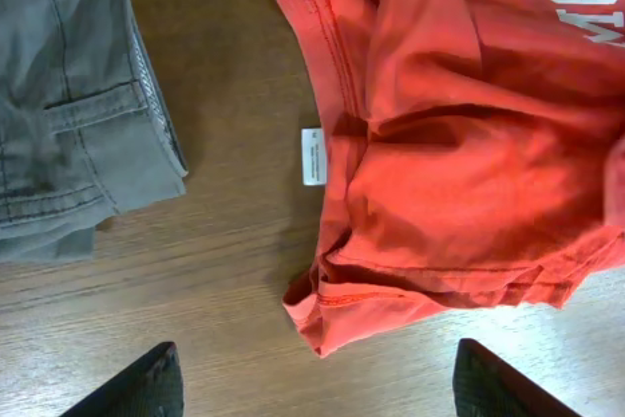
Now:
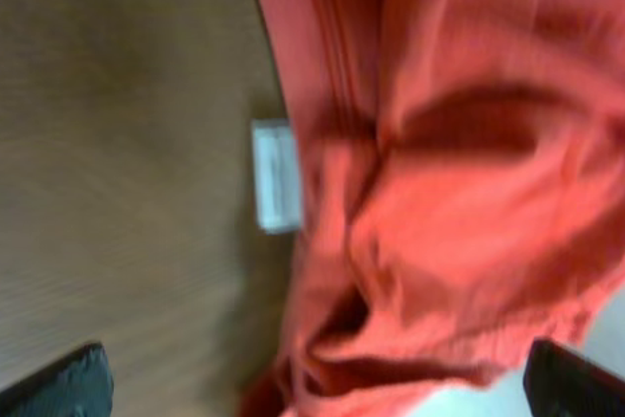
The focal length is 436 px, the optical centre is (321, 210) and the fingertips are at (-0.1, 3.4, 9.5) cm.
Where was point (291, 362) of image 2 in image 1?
[317, 266]
